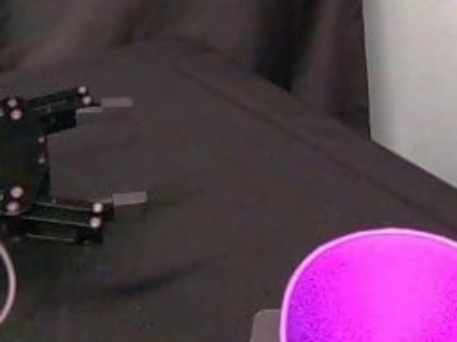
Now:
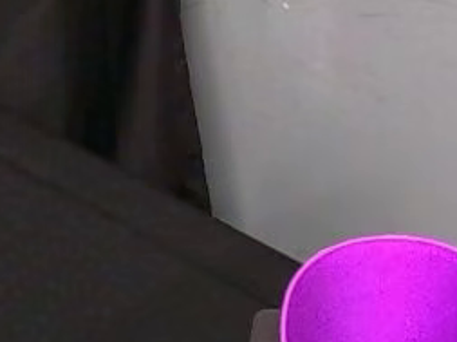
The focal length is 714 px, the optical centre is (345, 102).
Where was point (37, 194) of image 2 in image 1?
[251, 122]
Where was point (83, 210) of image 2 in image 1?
[291, 138]
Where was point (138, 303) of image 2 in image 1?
[344, 213]
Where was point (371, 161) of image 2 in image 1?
out of view
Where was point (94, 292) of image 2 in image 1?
[308, 201]
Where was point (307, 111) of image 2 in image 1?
out of view
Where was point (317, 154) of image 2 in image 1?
out of view
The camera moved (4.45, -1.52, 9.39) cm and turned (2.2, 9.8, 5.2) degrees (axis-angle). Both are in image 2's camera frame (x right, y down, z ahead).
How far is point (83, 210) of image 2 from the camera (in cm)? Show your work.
Same point in image 1: (291, 138)
Lens distortion: small
With the camera's turn undone = (291, 138) rotated by (-2.2, -9.8, -5.2) degrees = (170, 178)
Parallax in x = 170 - 83 = 87 px
Pixels from centre = 170 - 345 = -175 px
Depth = (focal length * move right - pixels from centre * move ahead) / parallax = (714 * 4.45 - (-175) * 9.39) / 87 = (3177.3 - (-1643.25)) / 87 = 4820.55 / 87 = 55.4 cm
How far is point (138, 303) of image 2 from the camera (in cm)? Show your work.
Same point in image 1: (344, 213)
Lens distortion: small
With the camera's turn undone = (344, 213) rotated by (-2.2, -9.8, -5.2) degrees = (232, 248)
Parallax in x = 232 - 138 = 94 px
Pixels from centre = 232 - 345 = -113 px
Depth = (focal length * move right - pixels from centre * move ahead) / parallax = (714 * 4.45 - (-113) * 9.39) / 94 = (3177.3 - (-1061.07)) / 94 = 4238.37 / 94 = 45.1 cm
